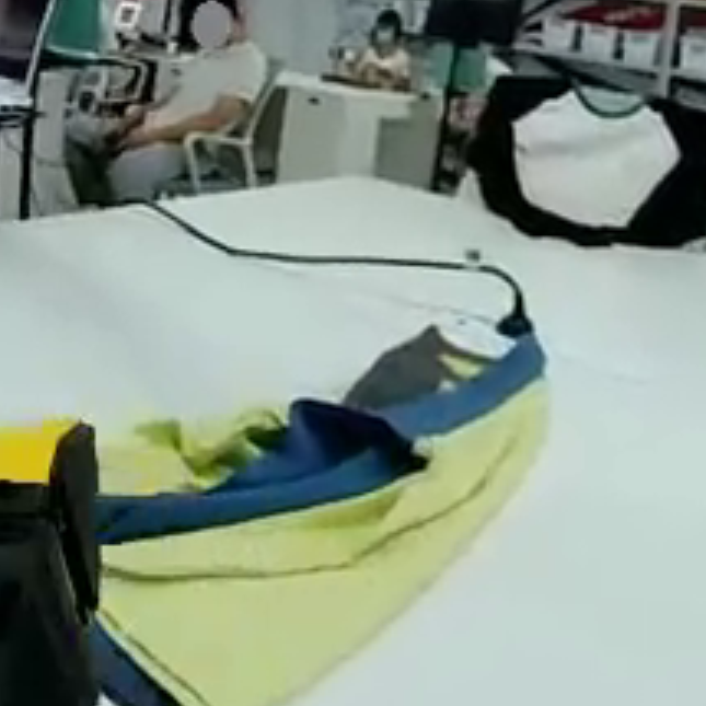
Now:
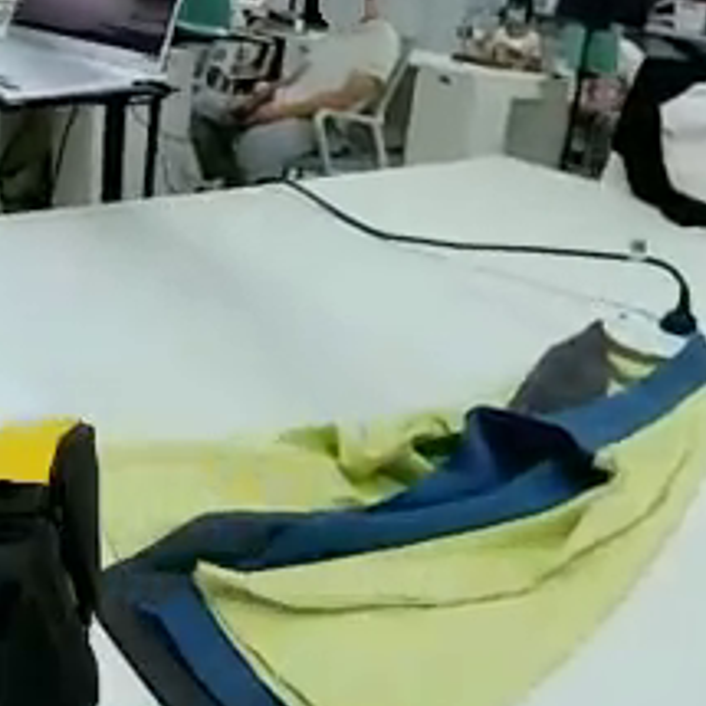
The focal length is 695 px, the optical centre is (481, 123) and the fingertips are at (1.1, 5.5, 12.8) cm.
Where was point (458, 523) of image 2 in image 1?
[283, 503]
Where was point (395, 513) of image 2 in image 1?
[227, 494]
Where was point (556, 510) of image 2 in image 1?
[375, 493]
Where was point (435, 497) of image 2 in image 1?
[262, 480]
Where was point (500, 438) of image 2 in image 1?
[326, 428]
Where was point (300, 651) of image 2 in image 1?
[146, 614]
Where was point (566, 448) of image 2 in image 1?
[386, 437]
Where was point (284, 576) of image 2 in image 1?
[131, 549]
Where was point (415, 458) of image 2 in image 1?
[248, 447]
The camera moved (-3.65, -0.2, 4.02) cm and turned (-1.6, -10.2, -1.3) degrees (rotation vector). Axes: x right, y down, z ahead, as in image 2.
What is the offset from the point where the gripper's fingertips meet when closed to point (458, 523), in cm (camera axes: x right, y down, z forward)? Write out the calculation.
Same point in image 1: (283, 503)
Lens distortion: too large to triangulate
Depth by eye: about 27.7 cm
Right of the camera: about -1.1 cm
Down from the camera: about 18.2 cm
From the fingertips = (right, down, depth) - fingertips = (-1.1, 18.2, 27.7) - (1.1, 5.5, 12.8) = (-2.2, 12.7, 14.9) cm
Between the fingers? no
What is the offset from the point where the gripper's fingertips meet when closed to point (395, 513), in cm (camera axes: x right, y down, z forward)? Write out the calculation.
Same point in image 1: (227, 494)
Lens distortion: too large to triangulate
Depth by eye: about 27.3 cm
Right of the camera: about -3.8 cm
Down from the camera: about 17.5 cm
From the fingertips = (right, down, depth) - fingertips = (-3.8, 17.5, 27.3) - (1.1, 5.5, 12.8) = (-4.9, 12.0, 14.5) cm
Between the fingers? no
